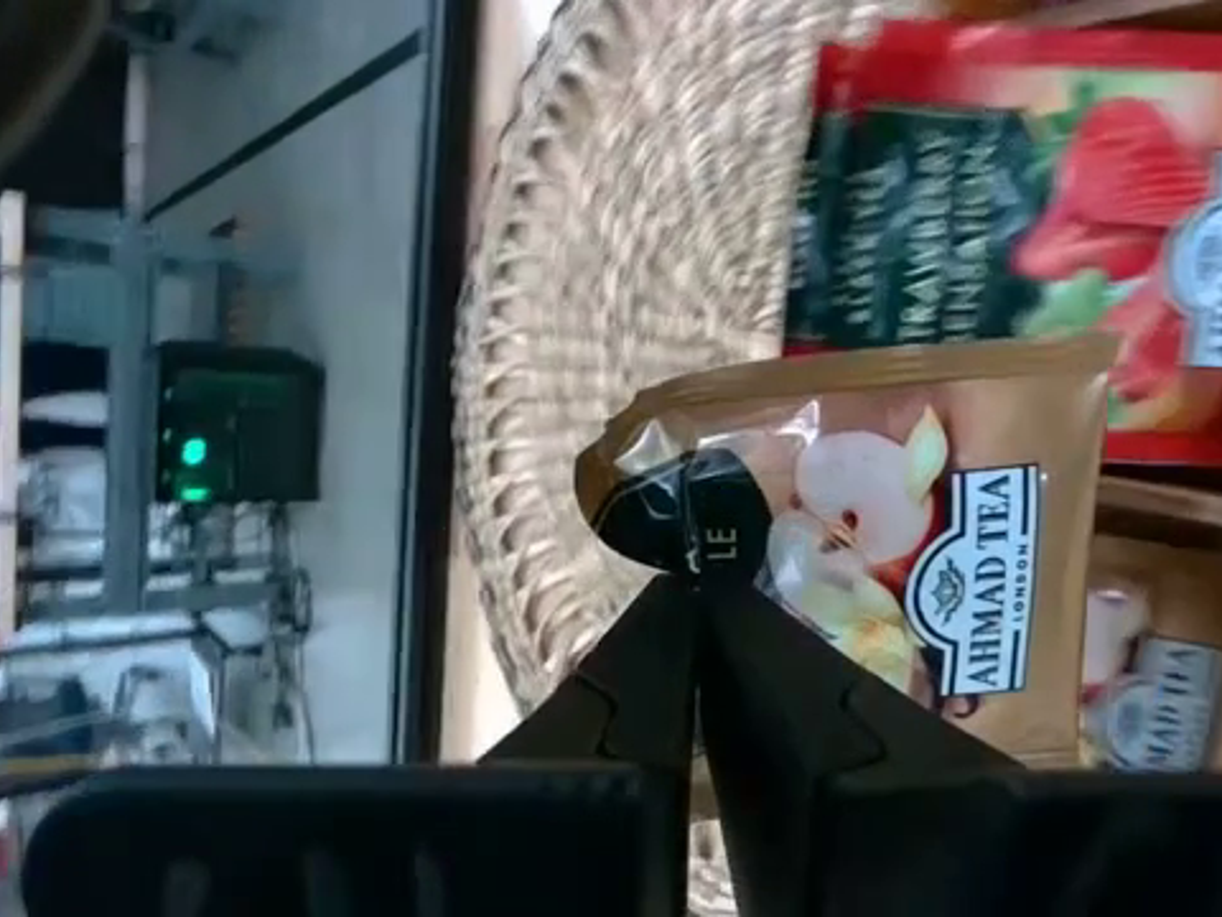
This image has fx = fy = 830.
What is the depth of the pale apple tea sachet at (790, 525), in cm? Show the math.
Actual span ≈ 6.7 cm
Edge pixels: (580, 507), (1085, 552)
Span in the image = √((1085 - 580)² + (552 - 507)²) = 507 px
Distance = focal length · actual span / span in the image = 830 · 6.7 / 507 = 11.0 cm
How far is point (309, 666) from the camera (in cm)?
257.2
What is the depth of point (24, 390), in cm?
226.2
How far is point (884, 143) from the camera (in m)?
0.130
